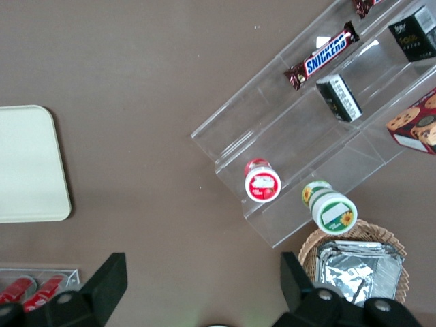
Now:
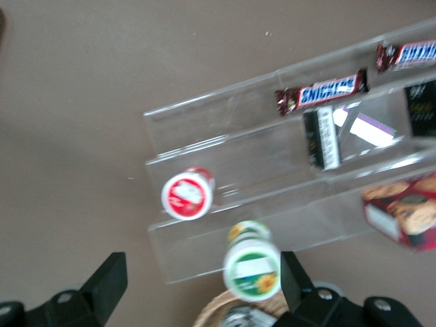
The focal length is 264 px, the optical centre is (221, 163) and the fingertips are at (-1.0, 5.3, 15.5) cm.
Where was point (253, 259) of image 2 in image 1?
[332, 207]
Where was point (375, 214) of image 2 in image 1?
[403, 139]
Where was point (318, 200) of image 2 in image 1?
[356, 144]
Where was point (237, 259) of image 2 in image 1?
[321, 211]
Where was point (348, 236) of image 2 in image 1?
[389, 160]
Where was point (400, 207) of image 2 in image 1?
[419, 130]
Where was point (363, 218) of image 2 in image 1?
[395, 142]
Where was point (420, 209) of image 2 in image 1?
[434, 126]
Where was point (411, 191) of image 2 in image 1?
[424, 112]
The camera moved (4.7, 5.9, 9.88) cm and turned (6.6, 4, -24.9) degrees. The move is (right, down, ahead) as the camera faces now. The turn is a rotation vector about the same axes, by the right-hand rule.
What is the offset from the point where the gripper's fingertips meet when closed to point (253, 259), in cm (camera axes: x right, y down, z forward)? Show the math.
In image 1: (332, 207)
Lens distortion: small
With the camera's turn undone = (332, 207) rotated by (-6.6, -4, 24.9) degrees = (280, 276)
Parallax in x = 280 − 253 = 27 px
Pixels from centre = 280 − 221 = 59 px
Depth = (focal length × move right − pixels from centre × move ahead) ÷ parallax = (264 × 4.7 − 59 × 9.88) ÷ 27 = (1240.8 − 582.92) ÷ 27 = 657.88 ÷ 27 = 24.4 cm
Right of the camera = (x − centre x) × depth ÷ focal length = (253 − 221) × 24.4 ÷ 264 = 3.0 cm
Down from the camera = (y − centre y) × depth ÷ focal length = (259 − 163) × 24.4 ÷ 264 = 8.9 cm
From the fingertips = (right, down, depth) − fingertips = (3.0, 8.9, 24.4) − (-1.0, 5.3, 15.5) = (4.0, 3.6, 8.9) cm
Between the fingers? no
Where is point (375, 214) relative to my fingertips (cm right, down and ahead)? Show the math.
In image 1: (403, 139)
Lens distortion: small
With the camera's turn undone = (403, 139) rotated by (-6.6, -4, 24.9) degrees = (367, 241)
Parallax in y = 241 − 214 = 27 px
Pixels from centre = 241 − 163 = 78 px
Depth = (focal length × move down − pixels from centre × move ahead) ÷ parallax = (264 × 5.9 − 78 × 9.88) ÷ 27 = (1557.6 − 770.64) ÷ 27 = 786.96 ÷ 27 = 29.1 cm
Right of the camera ≈ 17.2 cm
Down from the camera ≈ 5.7 cm
From the fingertips = (right, down, depth) − fingertips = (17.2, 5.7, 29.1) − (-1.0, 5.3, 15.5) = (18.2, 0.4, 13.6) cm
Between the fingers? no
